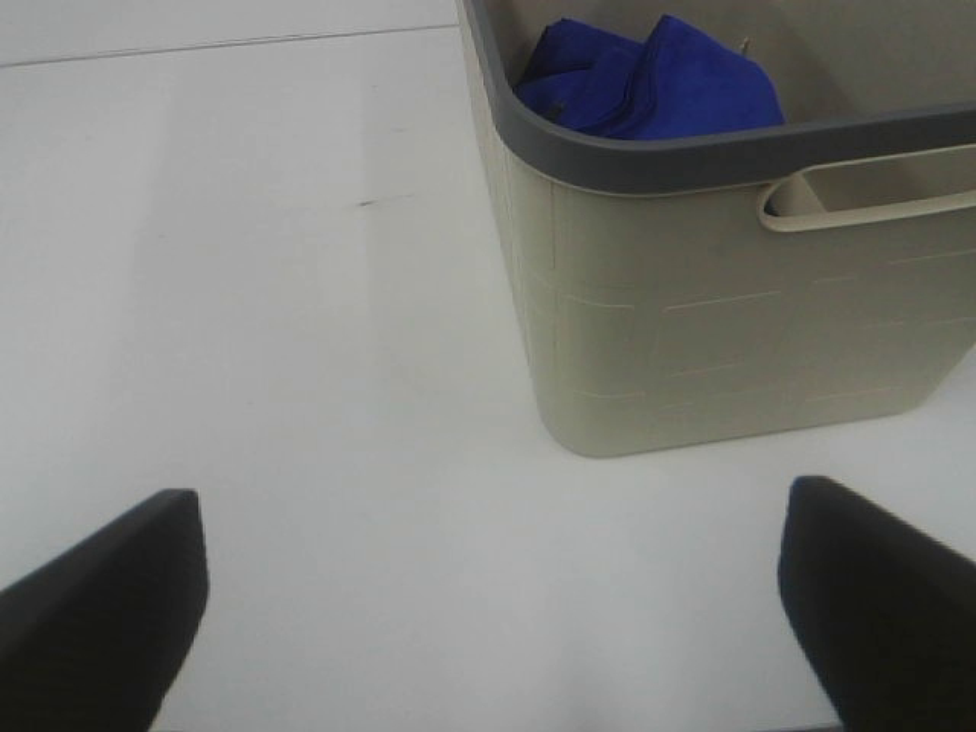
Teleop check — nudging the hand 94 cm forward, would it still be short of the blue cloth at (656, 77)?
No
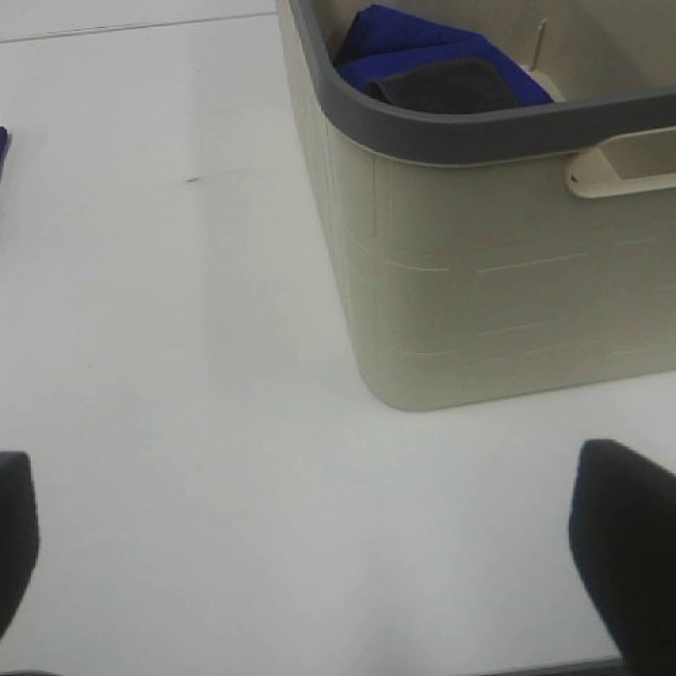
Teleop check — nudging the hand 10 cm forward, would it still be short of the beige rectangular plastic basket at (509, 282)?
Yes
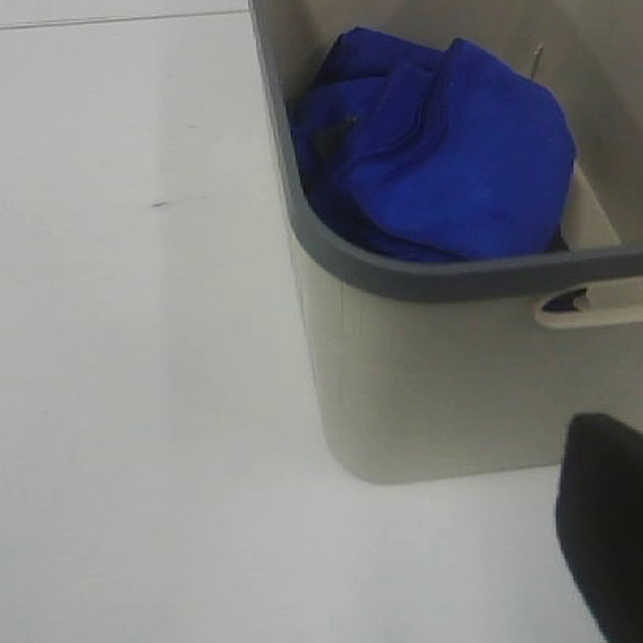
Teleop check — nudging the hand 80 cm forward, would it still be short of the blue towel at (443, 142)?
No
